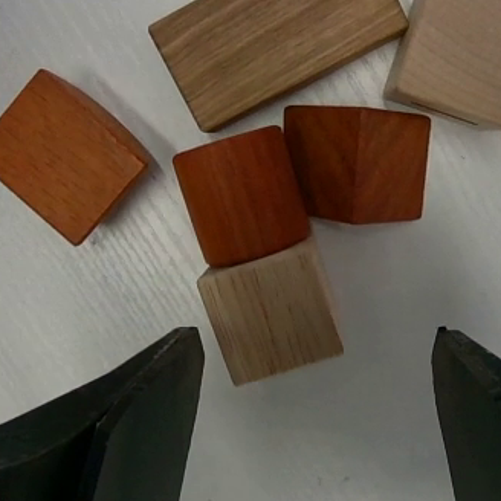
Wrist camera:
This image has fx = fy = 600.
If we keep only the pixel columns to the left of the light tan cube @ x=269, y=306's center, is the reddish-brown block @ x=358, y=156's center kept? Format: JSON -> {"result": "no"}
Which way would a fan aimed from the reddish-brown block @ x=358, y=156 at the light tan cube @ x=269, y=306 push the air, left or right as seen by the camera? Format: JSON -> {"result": "left"}
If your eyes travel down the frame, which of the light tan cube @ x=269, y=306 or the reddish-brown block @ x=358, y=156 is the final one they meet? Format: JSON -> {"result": "the light tan cube"}
